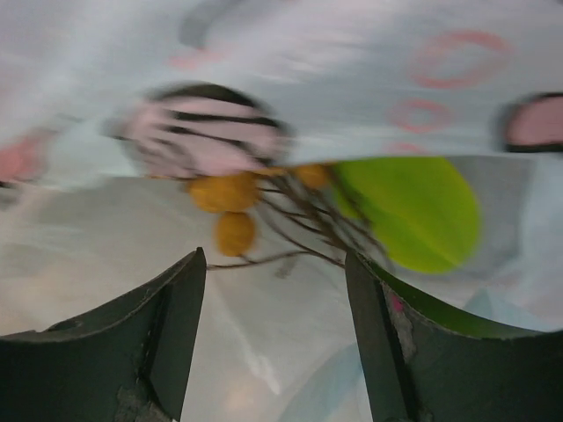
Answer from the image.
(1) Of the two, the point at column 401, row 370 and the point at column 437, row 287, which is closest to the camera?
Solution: the point at column 401, row 370
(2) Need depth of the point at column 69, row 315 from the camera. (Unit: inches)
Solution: about 10.9 in
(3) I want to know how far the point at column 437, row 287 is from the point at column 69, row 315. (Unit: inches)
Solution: about 11.2 in
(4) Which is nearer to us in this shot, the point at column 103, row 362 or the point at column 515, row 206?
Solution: the point at column 103, row 362
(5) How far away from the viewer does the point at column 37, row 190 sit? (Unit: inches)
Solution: about 9.5 in
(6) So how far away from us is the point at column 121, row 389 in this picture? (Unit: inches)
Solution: about 2.8 in
